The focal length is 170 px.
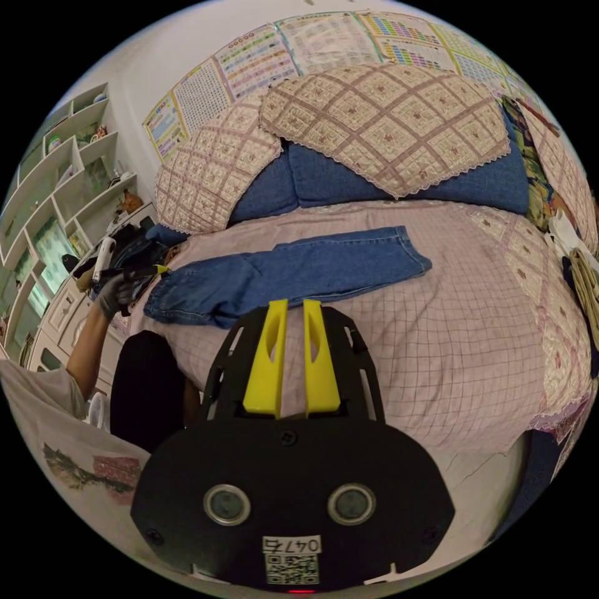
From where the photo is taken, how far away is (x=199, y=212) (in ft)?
2.865

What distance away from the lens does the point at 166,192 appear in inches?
36.02

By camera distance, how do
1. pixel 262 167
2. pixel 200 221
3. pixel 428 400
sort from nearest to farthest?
pixel 428 400 < pixel 262 167 < pixel 200 221

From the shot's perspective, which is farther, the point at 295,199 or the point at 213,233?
the point at 213,233

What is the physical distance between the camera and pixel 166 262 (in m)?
0.902

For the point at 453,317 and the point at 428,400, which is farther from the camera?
the point at 453,317

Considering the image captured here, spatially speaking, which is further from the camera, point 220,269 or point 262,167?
point 262,167

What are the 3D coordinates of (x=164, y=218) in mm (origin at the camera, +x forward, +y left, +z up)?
(994, 1050, 639)

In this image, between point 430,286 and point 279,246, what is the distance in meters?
0.435

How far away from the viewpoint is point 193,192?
824mm

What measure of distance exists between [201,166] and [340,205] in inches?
33.21

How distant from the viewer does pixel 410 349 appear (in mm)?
255

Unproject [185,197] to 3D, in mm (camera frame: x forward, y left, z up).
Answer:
(859, 752, 673)

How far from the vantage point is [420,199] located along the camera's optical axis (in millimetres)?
563

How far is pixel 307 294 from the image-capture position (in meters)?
0.367

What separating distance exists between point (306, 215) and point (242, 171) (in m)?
0.439

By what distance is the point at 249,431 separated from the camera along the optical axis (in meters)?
0.046

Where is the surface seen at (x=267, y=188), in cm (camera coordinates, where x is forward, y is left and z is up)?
(74.0, 16.8, 55.5)

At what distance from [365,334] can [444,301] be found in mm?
182

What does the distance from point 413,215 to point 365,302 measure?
438 millimetres

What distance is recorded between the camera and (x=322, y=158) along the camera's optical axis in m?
0.570

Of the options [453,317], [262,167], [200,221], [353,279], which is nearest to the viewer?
[453,317]

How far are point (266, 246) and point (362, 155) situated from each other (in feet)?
1.689
